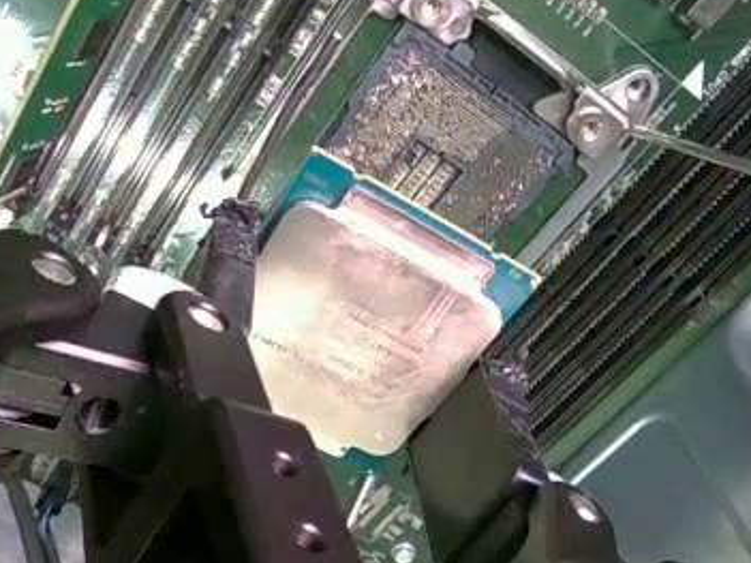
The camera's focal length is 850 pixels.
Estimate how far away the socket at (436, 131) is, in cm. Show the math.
Actual size ≈ 5.2 cm
Edges: (362, 78), (534, 202)
Size in pixels = sqrt((534 - 362)^2 + (202 - 78)^2) = 212 px
Distance from the camera = focal length * actual size / size in pixels = 850 * 5.2 / 212 = 20.8 cm
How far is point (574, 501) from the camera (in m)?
0.12
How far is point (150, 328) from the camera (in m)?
0.11
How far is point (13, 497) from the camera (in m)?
0.24
